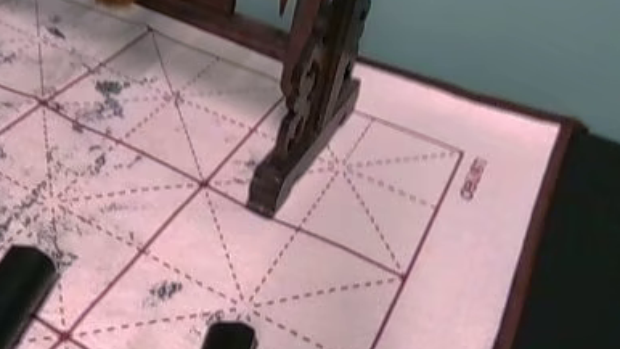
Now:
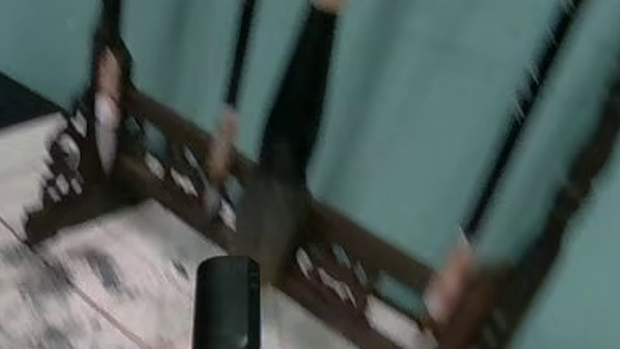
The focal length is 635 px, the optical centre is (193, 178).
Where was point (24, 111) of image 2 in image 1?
out of view
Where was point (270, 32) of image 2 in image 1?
out of view
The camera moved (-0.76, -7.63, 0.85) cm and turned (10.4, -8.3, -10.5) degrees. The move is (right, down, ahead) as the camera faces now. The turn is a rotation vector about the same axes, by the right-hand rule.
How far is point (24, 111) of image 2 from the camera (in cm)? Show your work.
Match in image 1: out of view, so can't triangulate
Depth by eye ≈ 48.5 cm
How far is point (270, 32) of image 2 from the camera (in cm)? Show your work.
Match in image 1: out of view, so can't triangulate
Depth by eye ≈ 39.9 cm
